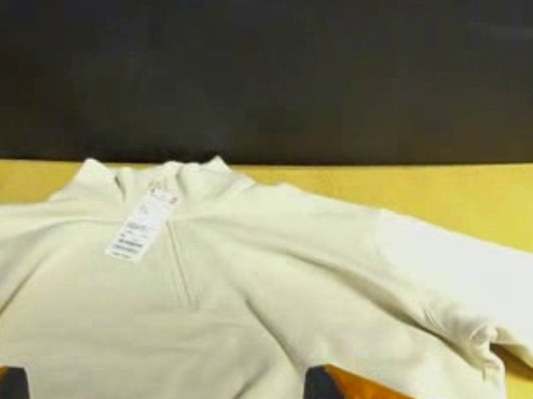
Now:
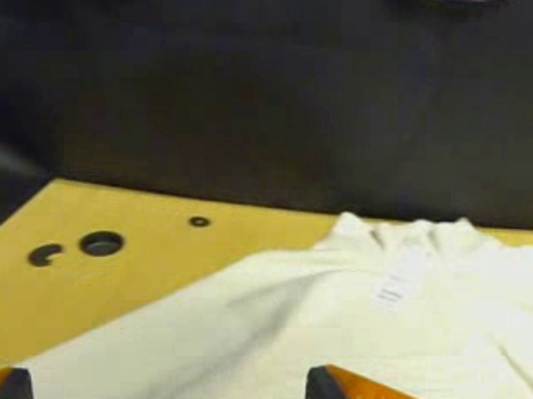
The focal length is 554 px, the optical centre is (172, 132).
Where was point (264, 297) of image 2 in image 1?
out of view
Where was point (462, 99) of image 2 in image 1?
[178, 33]
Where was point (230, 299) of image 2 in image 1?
out of view
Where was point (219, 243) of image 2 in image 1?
out of view
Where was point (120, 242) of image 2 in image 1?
out of view
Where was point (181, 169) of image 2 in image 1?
out of view
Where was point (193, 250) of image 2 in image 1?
out of view
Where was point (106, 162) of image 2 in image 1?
out of view
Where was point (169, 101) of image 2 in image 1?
out of view
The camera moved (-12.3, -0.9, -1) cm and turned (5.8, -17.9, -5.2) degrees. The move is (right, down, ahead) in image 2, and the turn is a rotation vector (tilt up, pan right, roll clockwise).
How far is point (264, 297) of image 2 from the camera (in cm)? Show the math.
Match in image 1: out of view, so can't triangulate
Depth: about 53.9 cm
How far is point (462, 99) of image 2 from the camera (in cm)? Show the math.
Match in image 1: (178, 33)
Lens distortion: too large to triangulate
Depth: about 51.8 cm
